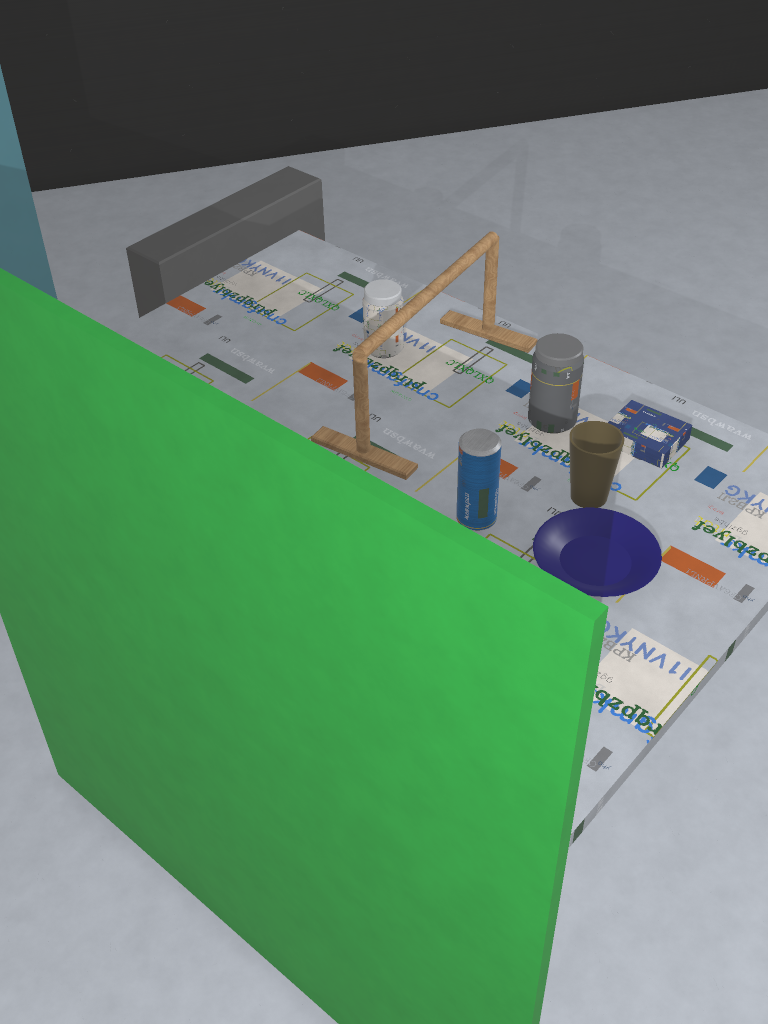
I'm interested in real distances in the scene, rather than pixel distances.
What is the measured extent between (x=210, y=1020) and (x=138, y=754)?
0.469 metres

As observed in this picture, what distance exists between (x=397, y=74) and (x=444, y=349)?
107.92 inches

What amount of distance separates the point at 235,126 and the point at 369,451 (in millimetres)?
2915

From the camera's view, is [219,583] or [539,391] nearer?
[219,583]

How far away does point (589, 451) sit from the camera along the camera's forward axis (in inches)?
60.02

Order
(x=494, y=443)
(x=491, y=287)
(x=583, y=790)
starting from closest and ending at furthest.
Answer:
(x=583, y=790), (x=494, y=443), (x=491, y=287)

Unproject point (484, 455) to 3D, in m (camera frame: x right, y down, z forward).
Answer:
(0.123, -0.069, 1.407)

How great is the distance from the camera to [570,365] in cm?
156.3

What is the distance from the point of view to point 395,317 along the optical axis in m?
1.544

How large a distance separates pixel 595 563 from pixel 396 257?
2.459 meters

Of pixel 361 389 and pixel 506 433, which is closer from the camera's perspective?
pixel 361 389

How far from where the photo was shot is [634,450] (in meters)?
1.594

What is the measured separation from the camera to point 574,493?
152.1cm

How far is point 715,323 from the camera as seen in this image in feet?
11.184

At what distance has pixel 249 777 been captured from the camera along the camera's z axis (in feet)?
5.171

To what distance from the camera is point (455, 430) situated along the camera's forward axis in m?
1.653

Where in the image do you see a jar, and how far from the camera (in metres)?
(555, 383), 1.577 metres

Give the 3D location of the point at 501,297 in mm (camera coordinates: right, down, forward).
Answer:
(361, -660, 3536)
